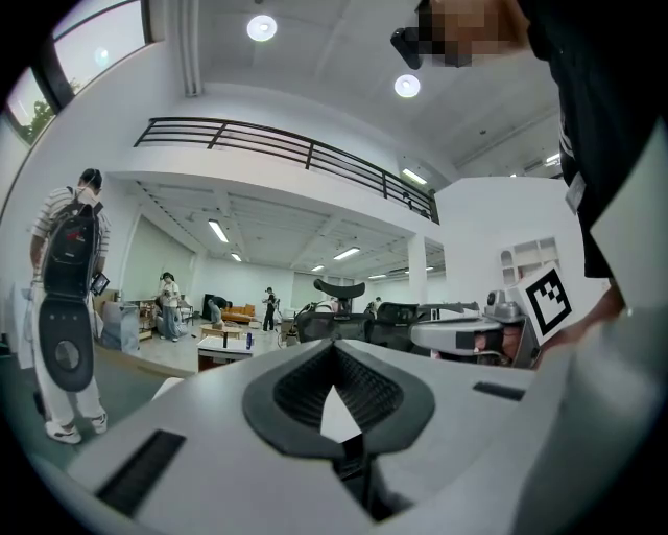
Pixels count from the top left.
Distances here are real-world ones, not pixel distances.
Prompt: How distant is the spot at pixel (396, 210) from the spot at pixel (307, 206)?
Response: 160.8 centimetres

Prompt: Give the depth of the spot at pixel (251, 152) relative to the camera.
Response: 198.3 centimetres

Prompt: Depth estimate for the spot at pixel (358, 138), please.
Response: 315.3 centimetres

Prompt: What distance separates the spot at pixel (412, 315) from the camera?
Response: 120.1 centimetres

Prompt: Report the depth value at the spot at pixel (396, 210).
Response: 271.8 centimetres

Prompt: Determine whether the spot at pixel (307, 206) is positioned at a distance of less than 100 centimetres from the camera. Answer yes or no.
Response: no

